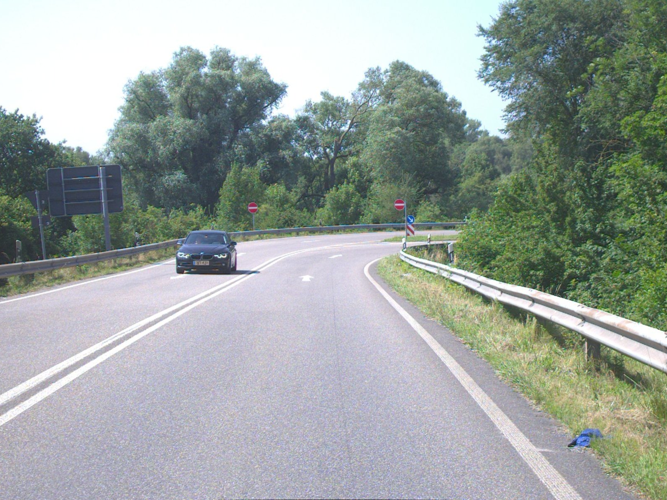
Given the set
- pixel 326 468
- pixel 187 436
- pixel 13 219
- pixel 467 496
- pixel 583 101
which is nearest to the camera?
pixel 467 496

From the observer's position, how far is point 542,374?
45.4 feet

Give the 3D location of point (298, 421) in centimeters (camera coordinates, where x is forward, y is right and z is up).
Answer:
(1124, -27, -134)

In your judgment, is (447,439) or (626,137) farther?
(626,137)

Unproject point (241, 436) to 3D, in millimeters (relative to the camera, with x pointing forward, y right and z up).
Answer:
(10435, -671, -1357)

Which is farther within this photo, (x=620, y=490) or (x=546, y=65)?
(x=546, y=65)

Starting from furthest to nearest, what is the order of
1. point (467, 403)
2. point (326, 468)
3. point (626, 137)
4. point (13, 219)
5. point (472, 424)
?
point (626, 137)
point (13, 219)
point (467, 403)
point (472, 424)
point (326, 468)

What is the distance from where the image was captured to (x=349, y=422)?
441 inches

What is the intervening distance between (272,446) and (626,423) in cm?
264

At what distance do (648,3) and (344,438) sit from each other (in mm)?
52300

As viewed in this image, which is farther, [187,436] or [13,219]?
[13,219]

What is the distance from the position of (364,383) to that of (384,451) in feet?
13.4

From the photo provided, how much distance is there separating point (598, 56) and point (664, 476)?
61138mm

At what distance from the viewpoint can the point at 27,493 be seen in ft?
26.6

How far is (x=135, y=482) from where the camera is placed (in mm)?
8529

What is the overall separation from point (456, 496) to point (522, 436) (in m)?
2.51

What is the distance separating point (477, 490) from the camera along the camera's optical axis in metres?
8.29

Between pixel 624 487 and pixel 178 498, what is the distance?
265 cm

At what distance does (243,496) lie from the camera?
812 centimetres

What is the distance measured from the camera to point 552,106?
67.1 metres

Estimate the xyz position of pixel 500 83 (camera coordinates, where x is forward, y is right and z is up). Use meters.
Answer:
(69.33, 8.13, 8.00)

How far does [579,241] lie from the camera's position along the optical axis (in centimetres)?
4253

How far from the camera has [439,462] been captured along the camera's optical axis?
30.8 ft
